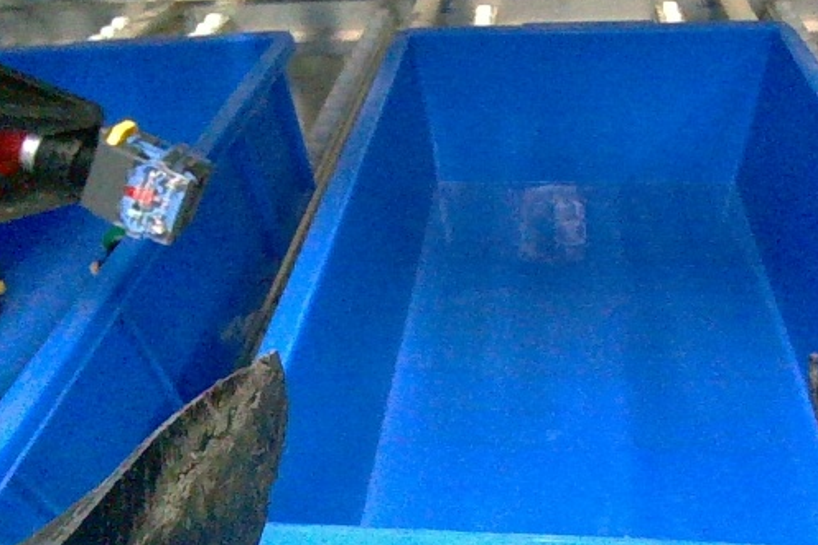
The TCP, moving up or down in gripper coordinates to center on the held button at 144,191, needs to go 4 centimetres down.
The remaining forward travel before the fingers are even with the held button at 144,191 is 14 centimetres.
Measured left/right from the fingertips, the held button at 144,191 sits 14 centimetres left.
